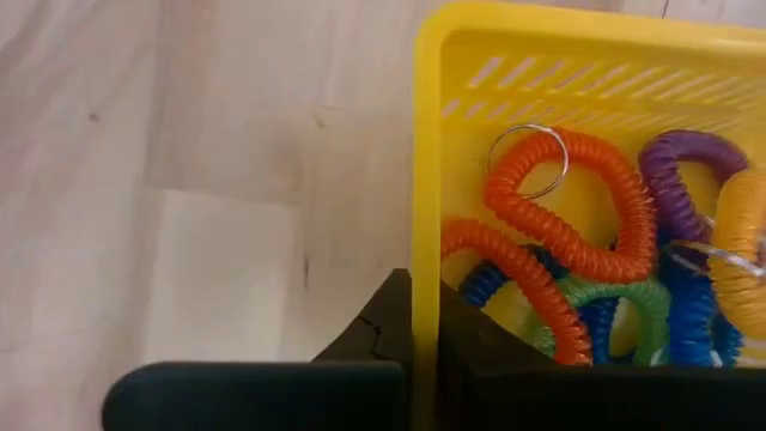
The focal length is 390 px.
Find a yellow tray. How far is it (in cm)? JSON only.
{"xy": [624, 78], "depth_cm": 9.4}
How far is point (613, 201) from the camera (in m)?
0.128
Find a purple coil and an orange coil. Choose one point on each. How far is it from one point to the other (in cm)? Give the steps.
Purple coil: pixel (679, 145), depth ≈ 12.1 cm
Orange coil: pixel (467, 234), depth ≈ 11.6 cm
Gap across the image ≈ 7.4 cm
Depth gap = 12.1 - 11.6 = 0.5 cm
Straight-line distance = sqrt(gap across the image^2 + depth gap^2) = sqrt(7.4^2 + 0.5^2) = 7.4 cm
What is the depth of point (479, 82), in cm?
9.5
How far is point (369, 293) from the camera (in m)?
0.130
